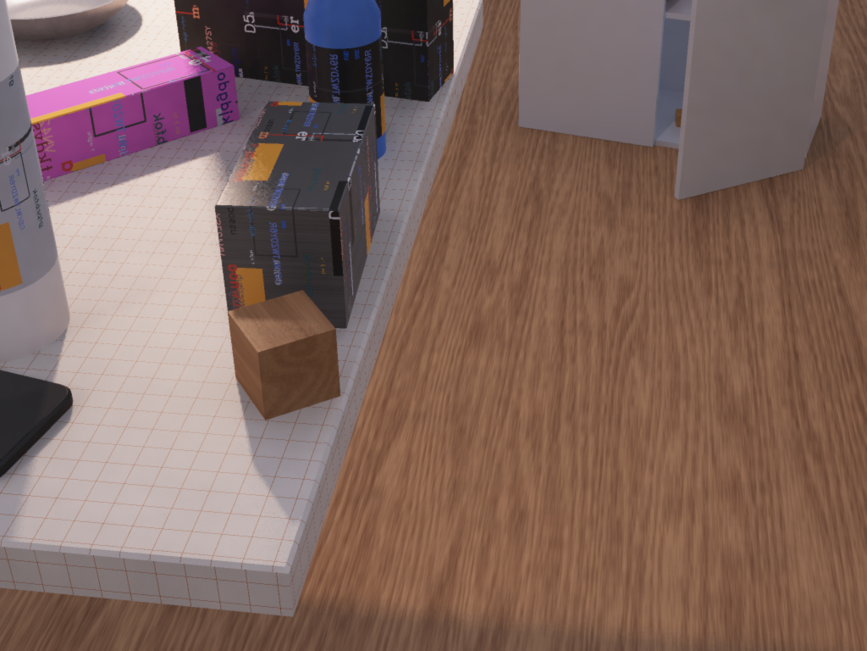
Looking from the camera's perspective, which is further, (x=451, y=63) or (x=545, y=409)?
(x=545, y=409)

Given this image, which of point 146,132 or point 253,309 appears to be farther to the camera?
point 146,132

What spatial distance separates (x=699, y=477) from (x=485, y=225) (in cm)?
73.7

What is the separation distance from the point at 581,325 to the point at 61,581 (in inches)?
60.18

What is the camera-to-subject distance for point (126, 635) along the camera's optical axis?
5.079ft

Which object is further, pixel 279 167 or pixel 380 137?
pixel 380 137

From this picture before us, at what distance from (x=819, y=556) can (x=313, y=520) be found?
45.88 inches

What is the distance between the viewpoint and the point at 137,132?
90.5 centimetres

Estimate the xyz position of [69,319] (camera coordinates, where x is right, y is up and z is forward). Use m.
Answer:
(-0.202, 0.003, 0.737)

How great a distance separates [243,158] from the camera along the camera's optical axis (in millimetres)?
736

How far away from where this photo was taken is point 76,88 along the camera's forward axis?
899 millimetres

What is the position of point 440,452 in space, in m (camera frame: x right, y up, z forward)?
(0.010, -0.173, 1.817)

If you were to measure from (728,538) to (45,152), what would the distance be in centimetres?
107.9

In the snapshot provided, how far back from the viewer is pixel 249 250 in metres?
0.703

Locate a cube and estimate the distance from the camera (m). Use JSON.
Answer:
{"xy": [284, 353], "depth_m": 0.644}

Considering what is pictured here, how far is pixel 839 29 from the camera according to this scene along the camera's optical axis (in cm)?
307.1

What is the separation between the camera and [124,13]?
113.4cm

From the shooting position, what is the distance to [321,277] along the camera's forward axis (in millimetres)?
708
